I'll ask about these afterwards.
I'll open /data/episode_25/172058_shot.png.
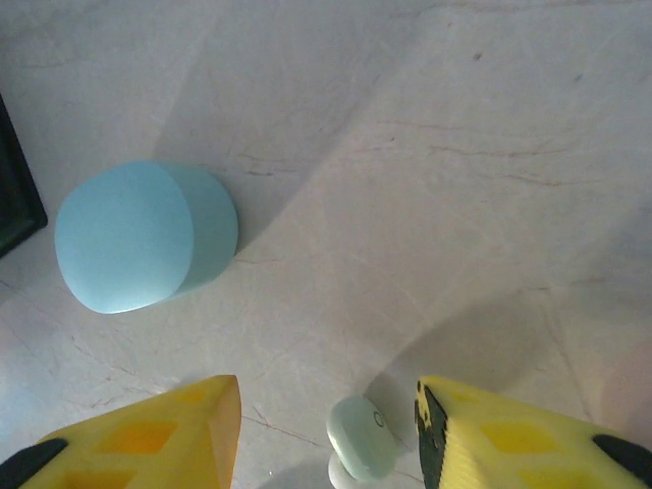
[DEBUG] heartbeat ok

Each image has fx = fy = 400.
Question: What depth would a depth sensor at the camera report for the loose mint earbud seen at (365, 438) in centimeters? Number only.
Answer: 10.2

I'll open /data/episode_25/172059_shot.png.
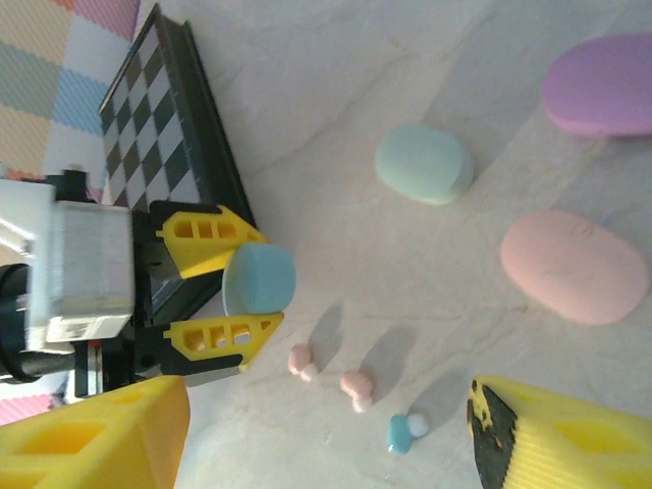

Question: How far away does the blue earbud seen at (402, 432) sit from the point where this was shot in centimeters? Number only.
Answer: 22.9

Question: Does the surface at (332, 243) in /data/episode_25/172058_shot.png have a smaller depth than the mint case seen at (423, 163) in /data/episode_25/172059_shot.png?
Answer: Yes.

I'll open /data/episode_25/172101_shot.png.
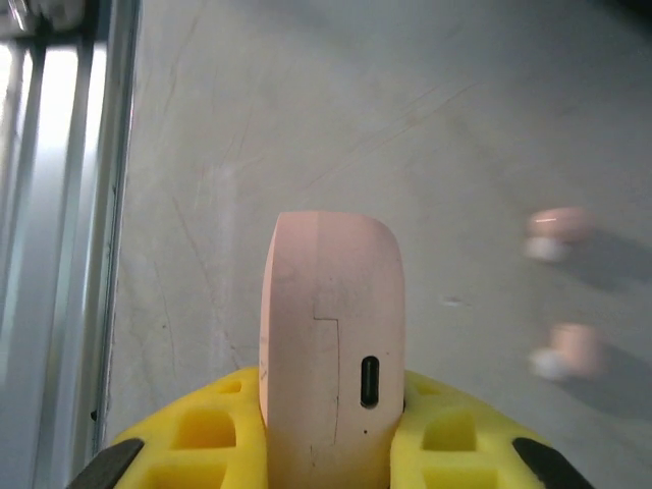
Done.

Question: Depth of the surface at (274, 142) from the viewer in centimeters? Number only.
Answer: 20.5

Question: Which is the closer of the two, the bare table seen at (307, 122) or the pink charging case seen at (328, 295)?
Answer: pink charging case

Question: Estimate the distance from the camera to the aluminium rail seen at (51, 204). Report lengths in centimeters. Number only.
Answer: 21.4

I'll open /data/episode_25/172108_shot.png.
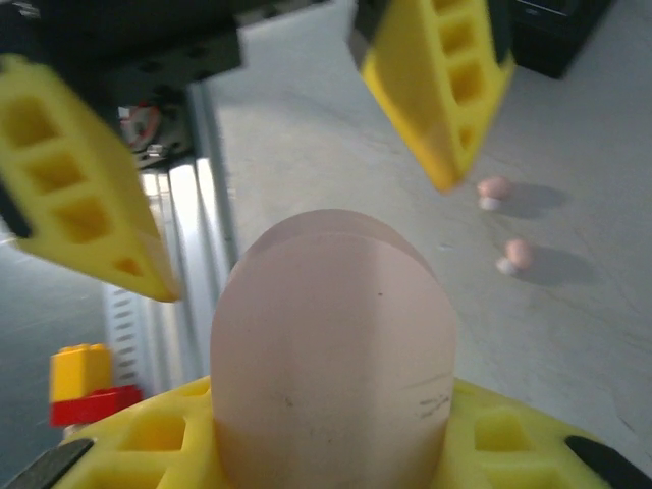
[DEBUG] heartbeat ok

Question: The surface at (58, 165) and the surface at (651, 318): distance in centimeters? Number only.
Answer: 33.0

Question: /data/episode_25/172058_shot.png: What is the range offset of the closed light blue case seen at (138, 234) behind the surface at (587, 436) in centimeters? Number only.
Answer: 4.5

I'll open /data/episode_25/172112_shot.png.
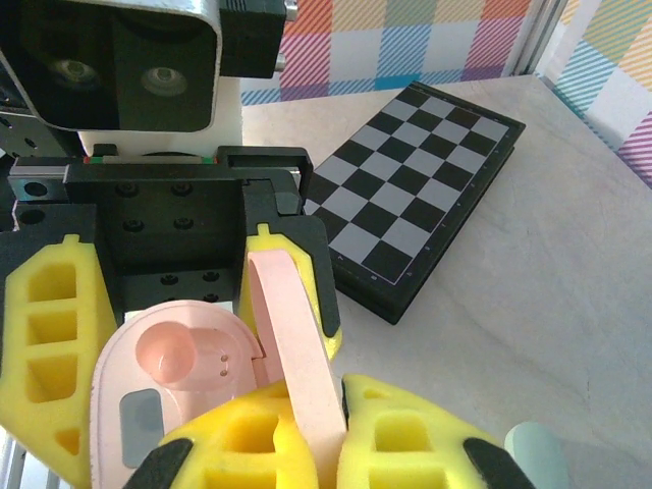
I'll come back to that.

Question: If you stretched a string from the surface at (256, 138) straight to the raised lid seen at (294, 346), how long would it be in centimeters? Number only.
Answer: 55.2

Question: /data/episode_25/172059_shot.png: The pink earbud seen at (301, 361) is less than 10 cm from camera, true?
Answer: No.

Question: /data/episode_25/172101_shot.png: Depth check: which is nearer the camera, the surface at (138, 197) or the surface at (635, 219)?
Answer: surface at (635, 219)

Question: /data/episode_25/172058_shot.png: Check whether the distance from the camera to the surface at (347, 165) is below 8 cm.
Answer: No.

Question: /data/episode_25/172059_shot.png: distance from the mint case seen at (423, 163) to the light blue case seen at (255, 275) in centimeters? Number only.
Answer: 11.4

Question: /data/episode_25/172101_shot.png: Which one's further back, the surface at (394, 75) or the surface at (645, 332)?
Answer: surface at (394, 75)

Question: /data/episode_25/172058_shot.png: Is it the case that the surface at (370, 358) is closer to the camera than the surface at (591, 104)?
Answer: No.

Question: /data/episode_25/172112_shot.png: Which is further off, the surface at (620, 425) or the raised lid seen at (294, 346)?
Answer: surface at (620, 425)

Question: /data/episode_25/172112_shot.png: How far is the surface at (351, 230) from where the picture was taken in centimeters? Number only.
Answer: 43.3

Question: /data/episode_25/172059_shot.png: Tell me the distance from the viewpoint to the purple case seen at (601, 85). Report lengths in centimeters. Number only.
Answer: 17.4

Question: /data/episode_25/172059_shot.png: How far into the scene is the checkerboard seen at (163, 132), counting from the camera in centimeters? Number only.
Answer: 41.9

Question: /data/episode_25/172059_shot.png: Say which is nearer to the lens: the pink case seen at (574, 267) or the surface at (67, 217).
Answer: surface at (67, 217)

